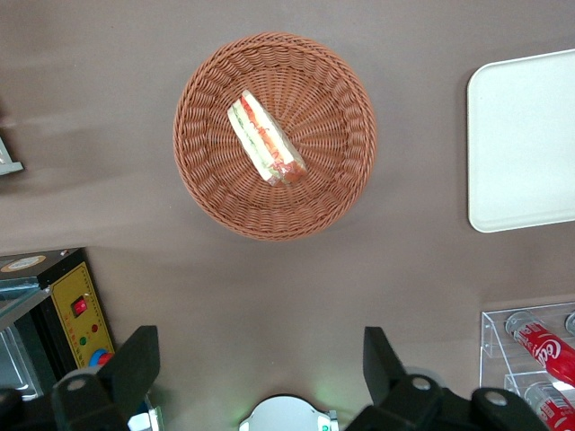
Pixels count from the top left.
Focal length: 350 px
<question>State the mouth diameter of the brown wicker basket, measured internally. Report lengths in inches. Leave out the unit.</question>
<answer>10.8</answer>
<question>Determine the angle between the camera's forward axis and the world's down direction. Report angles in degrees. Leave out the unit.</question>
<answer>17</answer>
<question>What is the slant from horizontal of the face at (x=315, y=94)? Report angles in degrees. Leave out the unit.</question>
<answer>7</answer>
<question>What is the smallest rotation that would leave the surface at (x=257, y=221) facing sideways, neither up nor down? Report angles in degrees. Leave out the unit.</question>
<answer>35</answer>
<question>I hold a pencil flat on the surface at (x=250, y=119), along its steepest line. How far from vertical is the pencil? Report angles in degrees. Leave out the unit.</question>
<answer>44</answer>
